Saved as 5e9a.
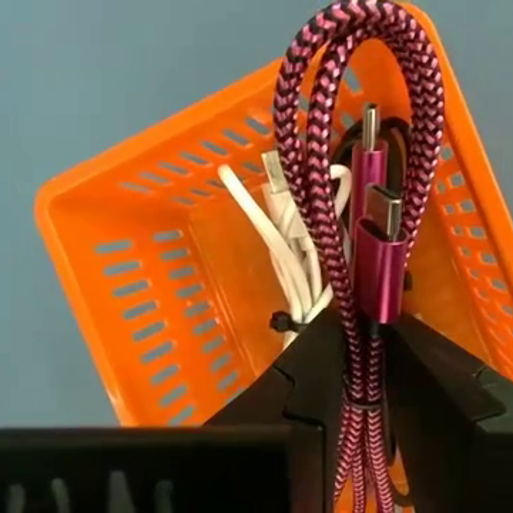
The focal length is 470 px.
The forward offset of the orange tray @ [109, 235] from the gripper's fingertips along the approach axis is 0.039 m.
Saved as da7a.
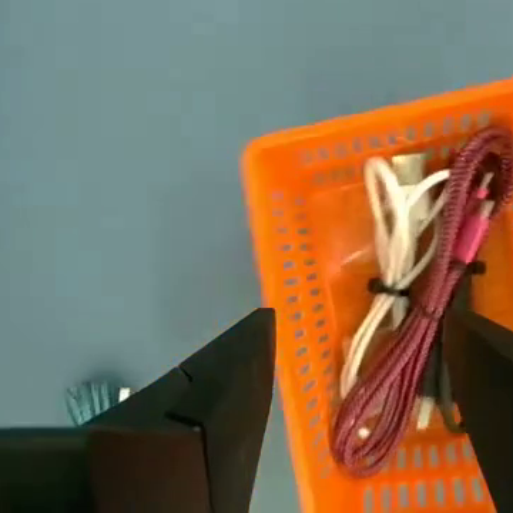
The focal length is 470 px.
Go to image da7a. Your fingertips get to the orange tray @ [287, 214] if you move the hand 0.027 m left, 0.002 m up and 0.093 m forward.
